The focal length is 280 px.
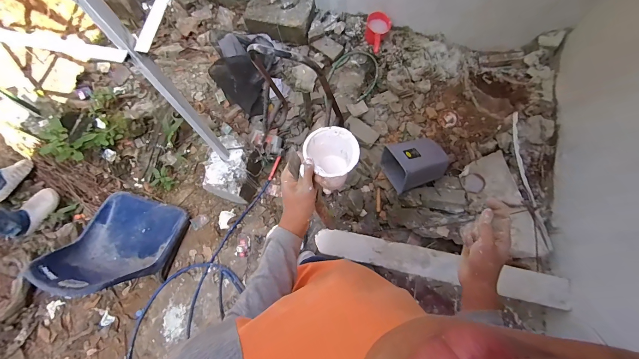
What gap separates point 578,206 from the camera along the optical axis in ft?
4.357

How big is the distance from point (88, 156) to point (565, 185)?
2613mm

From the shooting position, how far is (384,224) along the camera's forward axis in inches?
63.91

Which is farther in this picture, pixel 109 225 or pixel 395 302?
pixel 109 225

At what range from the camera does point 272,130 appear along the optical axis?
5.722 feet

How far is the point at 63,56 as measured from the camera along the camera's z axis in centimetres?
203.3

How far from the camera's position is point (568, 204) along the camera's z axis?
138.2 cm

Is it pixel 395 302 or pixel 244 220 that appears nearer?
pixel 395 302

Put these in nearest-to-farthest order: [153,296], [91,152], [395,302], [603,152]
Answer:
[395,302], [603,152], [153,296], [91,152]

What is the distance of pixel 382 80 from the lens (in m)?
1.772

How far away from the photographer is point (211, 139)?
1.230 metres

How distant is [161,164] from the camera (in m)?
1.634

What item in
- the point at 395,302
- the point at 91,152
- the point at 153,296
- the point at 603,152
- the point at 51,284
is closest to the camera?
the point at 395,302

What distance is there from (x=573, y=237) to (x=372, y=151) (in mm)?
1053

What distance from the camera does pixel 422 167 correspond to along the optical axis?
1.459 meters

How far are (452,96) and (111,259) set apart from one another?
2105 mm

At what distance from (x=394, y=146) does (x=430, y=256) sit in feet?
1.870

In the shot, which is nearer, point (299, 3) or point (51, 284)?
point (51, 284)

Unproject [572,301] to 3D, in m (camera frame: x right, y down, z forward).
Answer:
(1.118, 0.538, 1.248)

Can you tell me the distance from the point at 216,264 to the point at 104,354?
69.4 cm

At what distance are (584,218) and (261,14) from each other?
2.047m

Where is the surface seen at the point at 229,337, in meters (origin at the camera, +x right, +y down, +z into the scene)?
(-0.066, 0.116, 0.207)

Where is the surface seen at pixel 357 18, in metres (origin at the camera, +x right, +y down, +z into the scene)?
(0.246, -1.042, 1.823)
